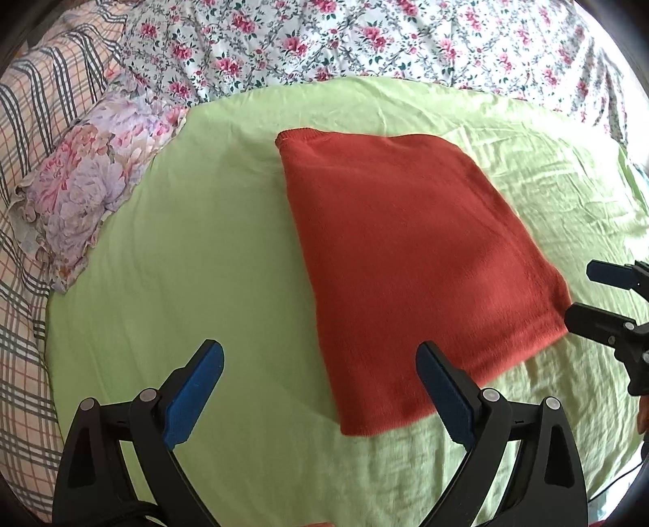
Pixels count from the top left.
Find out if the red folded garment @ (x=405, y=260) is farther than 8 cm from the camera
yes
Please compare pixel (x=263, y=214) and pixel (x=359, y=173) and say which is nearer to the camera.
pixel (x=359, y=173)
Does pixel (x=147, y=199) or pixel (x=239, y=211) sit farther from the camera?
pixel (x=147, y=199)
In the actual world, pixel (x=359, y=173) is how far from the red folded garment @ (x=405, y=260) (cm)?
10.5 cm
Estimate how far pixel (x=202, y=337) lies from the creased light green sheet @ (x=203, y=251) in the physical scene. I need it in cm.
10.3 cm
